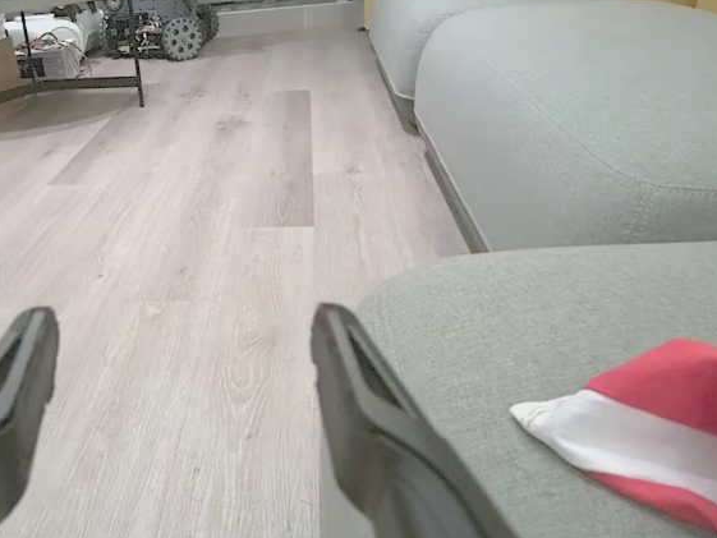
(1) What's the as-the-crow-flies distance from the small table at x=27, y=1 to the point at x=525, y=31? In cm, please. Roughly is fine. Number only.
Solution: 155
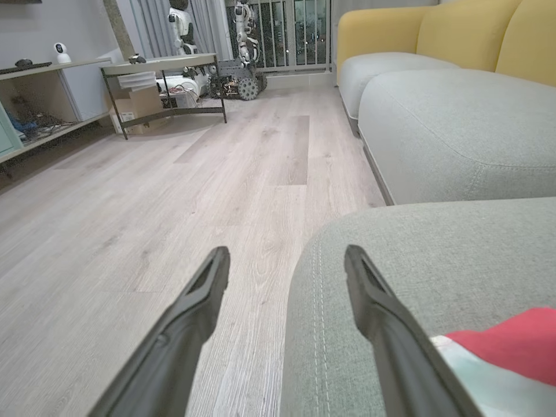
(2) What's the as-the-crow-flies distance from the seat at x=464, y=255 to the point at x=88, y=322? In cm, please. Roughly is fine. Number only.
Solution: 80
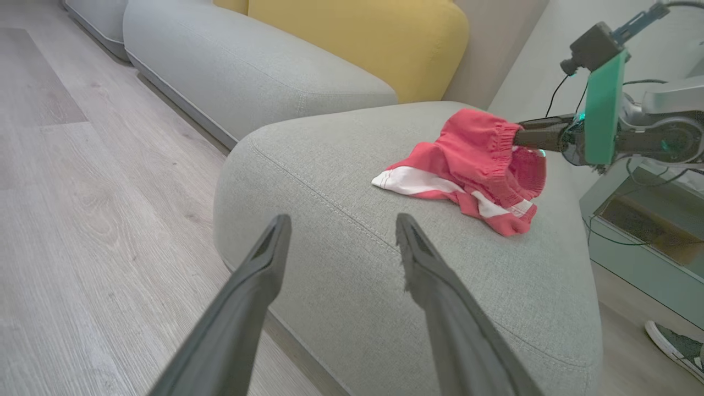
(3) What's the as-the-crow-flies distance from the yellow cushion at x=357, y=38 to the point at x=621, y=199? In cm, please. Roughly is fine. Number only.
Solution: 129
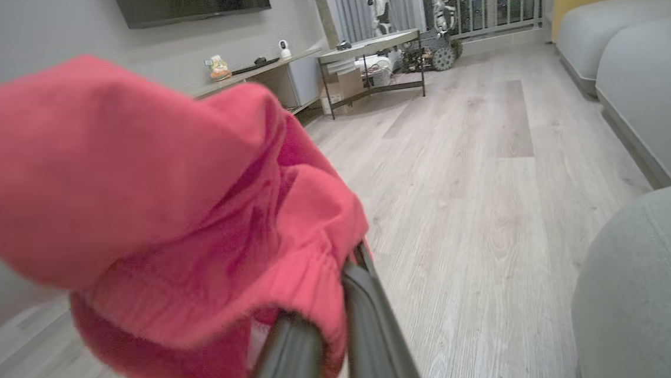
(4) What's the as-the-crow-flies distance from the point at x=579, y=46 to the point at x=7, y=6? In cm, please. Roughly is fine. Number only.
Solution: 266
